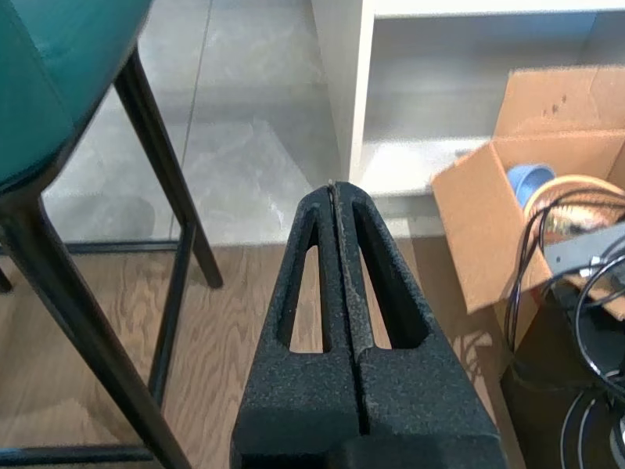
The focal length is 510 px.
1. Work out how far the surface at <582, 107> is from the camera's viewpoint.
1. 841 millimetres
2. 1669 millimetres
1
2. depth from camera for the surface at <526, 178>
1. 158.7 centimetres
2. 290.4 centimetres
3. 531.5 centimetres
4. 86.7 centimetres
4
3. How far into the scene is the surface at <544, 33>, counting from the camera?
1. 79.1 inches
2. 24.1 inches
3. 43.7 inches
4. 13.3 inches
3
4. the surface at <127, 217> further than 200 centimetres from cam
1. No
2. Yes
1
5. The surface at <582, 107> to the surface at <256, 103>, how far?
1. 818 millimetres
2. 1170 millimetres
1
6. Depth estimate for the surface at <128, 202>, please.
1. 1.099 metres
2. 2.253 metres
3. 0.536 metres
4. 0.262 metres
1
